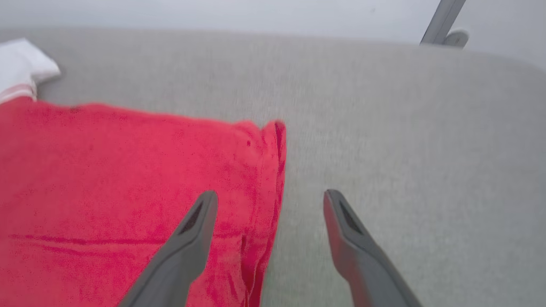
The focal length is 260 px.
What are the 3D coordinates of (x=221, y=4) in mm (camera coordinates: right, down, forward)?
(-92, -266, 458)

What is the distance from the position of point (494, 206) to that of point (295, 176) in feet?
0.537

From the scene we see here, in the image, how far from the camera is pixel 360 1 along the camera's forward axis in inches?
17.08

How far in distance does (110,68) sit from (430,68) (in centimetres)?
37.9

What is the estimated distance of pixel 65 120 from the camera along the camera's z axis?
0.845 feet

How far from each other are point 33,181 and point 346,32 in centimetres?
49.9

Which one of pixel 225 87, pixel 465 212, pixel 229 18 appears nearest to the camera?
pixel 465 212

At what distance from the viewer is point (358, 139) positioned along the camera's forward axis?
247mm

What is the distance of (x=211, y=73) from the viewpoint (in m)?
0.299

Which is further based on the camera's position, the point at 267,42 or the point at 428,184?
the point at 267,42

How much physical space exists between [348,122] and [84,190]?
0.799 feet

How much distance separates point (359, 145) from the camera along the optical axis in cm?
24.3

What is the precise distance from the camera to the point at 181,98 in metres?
0.277

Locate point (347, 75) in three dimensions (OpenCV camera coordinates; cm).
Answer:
(8.3, -8.7, 29.4)

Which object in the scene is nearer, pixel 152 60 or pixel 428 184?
pixel 428 184

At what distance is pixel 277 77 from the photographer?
29.3 cm

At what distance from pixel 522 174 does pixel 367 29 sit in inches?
13.53

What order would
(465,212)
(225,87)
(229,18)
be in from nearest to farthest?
(465,212) → (225,87) → (229,18)

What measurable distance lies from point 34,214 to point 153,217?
0.313 feet

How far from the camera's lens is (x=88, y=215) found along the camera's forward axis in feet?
0.650

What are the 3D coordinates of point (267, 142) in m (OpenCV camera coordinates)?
(-0.005, -0.010, 0.239)

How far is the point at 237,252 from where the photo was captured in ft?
0.628

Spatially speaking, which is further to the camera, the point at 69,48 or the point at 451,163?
the point at 69,48
